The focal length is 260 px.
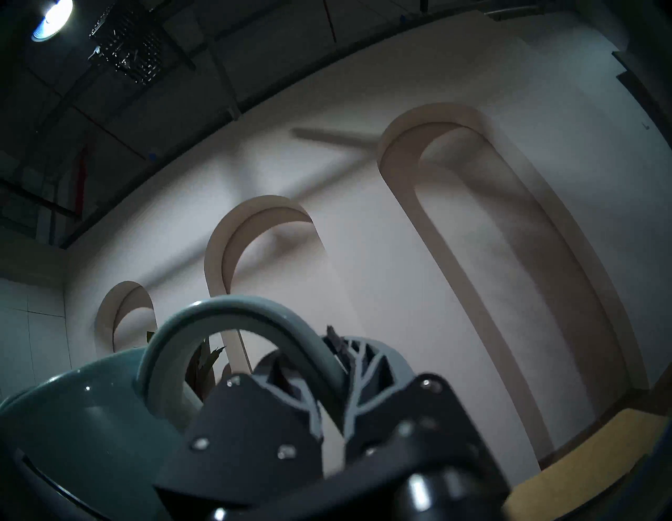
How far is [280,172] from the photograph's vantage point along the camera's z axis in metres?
1.732

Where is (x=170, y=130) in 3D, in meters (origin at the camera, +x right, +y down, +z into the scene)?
(-2.184, -1.731, 3.119)

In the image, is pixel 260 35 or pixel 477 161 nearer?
pixel 477 161

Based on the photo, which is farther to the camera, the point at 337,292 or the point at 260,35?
the point at 260,35

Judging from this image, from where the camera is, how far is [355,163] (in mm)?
1594

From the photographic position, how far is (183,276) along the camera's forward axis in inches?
66.97

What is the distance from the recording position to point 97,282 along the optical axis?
6.443ft

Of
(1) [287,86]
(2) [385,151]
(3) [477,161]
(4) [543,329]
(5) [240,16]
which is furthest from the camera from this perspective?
(5) [240,16]

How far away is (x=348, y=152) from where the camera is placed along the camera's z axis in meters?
1.632

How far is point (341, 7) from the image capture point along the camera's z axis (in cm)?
271.8

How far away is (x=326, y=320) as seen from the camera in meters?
1.561

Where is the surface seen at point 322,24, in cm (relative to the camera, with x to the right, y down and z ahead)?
(-13.7, -316.9, 299.2)

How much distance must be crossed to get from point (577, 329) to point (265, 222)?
6.848 ft

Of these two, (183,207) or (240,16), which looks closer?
(183,207)

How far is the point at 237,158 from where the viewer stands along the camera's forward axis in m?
1.888

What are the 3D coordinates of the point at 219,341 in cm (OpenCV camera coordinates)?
(-68.7, 50.4, 150.3)

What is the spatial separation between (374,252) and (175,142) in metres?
2.044

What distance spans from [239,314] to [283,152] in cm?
187.4

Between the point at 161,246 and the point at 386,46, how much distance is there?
2.388 m

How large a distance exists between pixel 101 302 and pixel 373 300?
7.401 feet

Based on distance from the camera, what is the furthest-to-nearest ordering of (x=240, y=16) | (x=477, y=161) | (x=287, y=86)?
(x=240, y=16)
(x=287, y=86)
(x=477, y=161)

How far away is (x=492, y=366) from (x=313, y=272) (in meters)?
1.123

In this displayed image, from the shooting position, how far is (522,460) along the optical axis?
935mm
